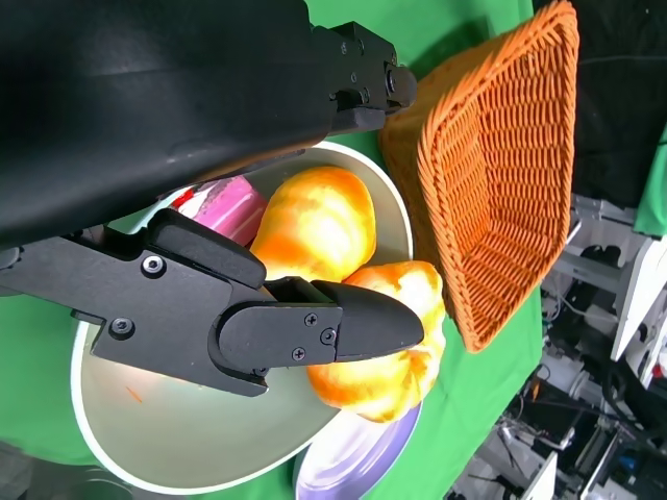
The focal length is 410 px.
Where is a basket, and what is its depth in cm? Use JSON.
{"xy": [501, 156], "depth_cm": 43.9}
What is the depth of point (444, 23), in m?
0.346
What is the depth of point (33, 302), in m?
0.227
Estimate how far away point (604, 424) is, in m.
3.101
